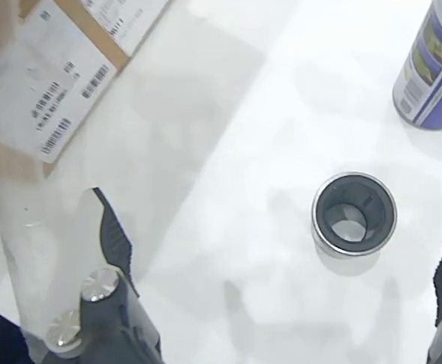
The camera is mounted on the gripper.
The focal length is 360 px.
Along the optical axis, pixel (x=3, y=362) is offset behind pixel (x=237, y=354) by 0.375 metres.
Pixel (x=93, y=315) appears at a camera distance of 0.085 metres.
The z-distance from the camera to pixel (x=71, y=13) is 0.272 metres.
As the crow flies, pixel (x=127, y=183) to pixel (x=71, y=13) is 0.133 metres.
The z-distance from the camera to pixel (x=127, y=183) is 0.322 metres.
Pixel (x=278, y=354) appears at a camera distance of 0.261 metres.
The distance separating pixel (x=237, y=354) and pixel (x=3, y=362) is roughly 0.539 metres.
